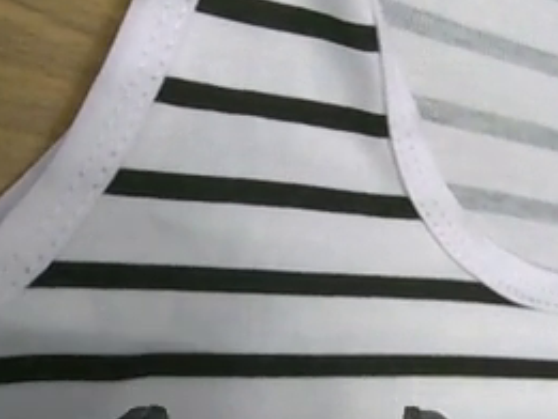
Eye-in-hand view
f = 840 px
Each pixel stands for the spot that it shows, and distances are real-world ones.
point-to-point distance the spot at pixel (x=255, y=409)–the spot at pixel (x=313, y=302): 3 cm
direct distance the spot at pixel (x=161, y=24)–the spot at pixel (x=264, y=238): 5 cm
measured depth of the spot at pixel (x=264, y=238): 18 cm
sensor-to-spot at pixel (x=317, y=234) distance: 18 cm
the spot at pixel (x=313, y=302) distance to camera: 18 cm
camera range to the spot at pixel (x=255, y=409): 18 cm
lens-to-spot at pixel (x=60, y=281) distance: 16 cm
